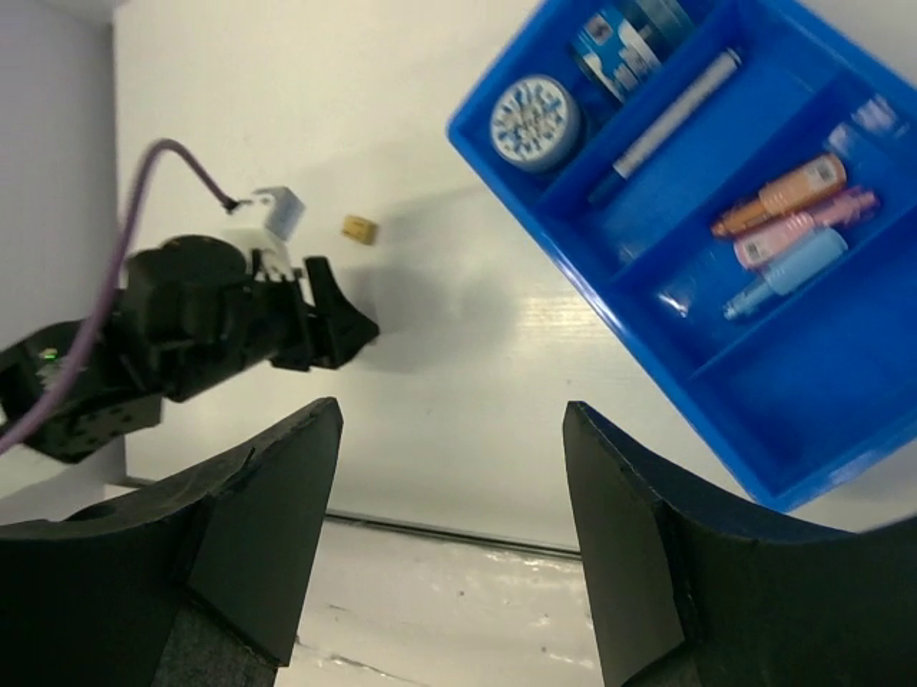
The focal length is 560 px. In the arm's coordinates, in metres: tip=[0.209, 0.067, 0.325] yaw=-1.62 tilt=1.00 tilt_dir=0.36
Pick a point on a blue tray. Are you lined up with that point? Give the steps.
Blue tray: pixel (817, 431)
Going straight down, the gripper lands at: (662, 375)
Offset right in the image: about 0.081 m
Offset up in the image: about -0.038 m
Image right, in the arm's axes = (cos(yaw), sin(yaw)) = (cos(-1.62), sin(-1.62)) = (-0.049, -0.999)
Image up, in the arm's axes = (-sin(yaw), cos(yaw)) = (0.999, -0.049)
Move = offset right * image right + offset up * image up = 0.081 * (-0.049, -0.999) + (-0.038) * (0.999, -0.049) = (-0.042, -0.079) m
Goal = tip + move = (0.209, 0.067) + (-0.042, -0.079) = (0.167, -0.012) m
Distance to move = sqrt((-0.042)^2 + (-0.079)^2) = 0.089 m
Lined up (within 0.02 m)? 0.089 >= 0.02, so no
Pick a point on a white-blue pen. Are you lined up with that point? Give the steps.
White-blue pen: pixel (674, 120)
Going straight down, the gripper lands at: (662, 375)
Offset right in the image: about -0.007 m (measured parallel to the ground, though from here the point appears right of the landing spot)
Offset up in the image: about 0.181 m
Image right, in the arm's axes = (cos(yaw), sin(yaw)) = (cos(-1.62), sin(-1.62)) = (-0.049, -0.999)
Image up, in the arm's axes = (-sin(yaw), cos(yaw)) = (0.999, -0.049)
Move = offset right * image right + offset up * image up = -0.007 * (-0.049, -0.999) + 0.181 * (0.999, -0.049) = (0.181, -0.002) m
Goal = tip + move = (0.209, 0.067) + (0.181, -0.002) = (0.390, 0.065) m
Distance to move = sqrt(0.181^2 + (-0.002)^2) = 0.181 m
Lined up (within 0.02 m)? 0.181 >= 0.02, so no
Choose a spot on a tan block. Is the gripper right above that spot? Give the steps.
Tan block: pixel (360, 228)
Going straight down, the gripper lands at: (662, 375)
Offset right in the image: about -0.312 m
Offset up in the image: about 0.136 m
Image right, in the arm's axes = (cos(yaw), sin(yaw)) = (cos(-1.62), sin(-1.62)) = (-0.049, -0.999)
Image up, in the arm's axes = (-sin(yaw), cos(yaw)) = (0.999, -0.049)
Move = offset right * image right + offset up * image up = -0.312 * (-0.049, -0.999) + 0.136 * (0.999, -0.049) = (0.151, 0.305) m
Goal = tip + move = (0.209, 0.067) + (0.151, 0.305) = (0.360, 0.372) m
Distance to move = sqrt(0.151^2 + 0.305^2) = 0.340 m
Lined up (within 0.02 m)? 0.340 >= 0.02, so no
